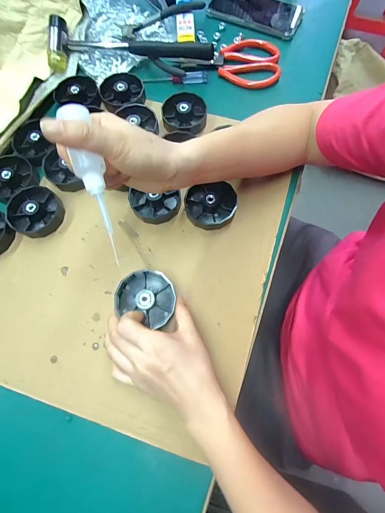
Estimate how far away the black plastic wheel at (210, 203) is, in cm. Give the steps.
Edges: (184, 205), (237, 205)
Physical size ~ 7.0 cm
Size in pixels = 237 - 184 = 53 px
Focal length ~ 260 px
Distance from the camera = focal length * physical size / size in pixels = 260 * 7.0 / 53 = 34.3 cm
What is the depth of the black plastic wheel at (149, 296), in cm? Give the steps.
Edges: (113, 300), (176, 300)
Physical size ~ 7.3 cm
Size in pixels = 176 - 113 = 63 px
Distance from the camera = focal length * physical size / size in pixels = 260 * 7.3 / 63 = 30.1 cm
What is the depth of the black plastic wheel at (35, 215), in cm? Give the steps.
Edges: (6, 211), (65, 211)
Physical size ~ 7.9 cm
Size in pixels = 65 - 6 = 59 px
Distance from the camera = focal length * physical size / size in pixels = 260 * 7.9 / 59 = 34.8 cm
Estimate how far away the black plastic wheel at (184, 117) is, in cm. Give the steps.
Edges: (161, 113), (207, 113)
Physical size ~ 6.9 cm
Size in pixels = 207 - 161 = 46 px
Distance from the camera = focal length * physical size / size in pixels = 260 * 6.9 / 46 = 39.0 cm
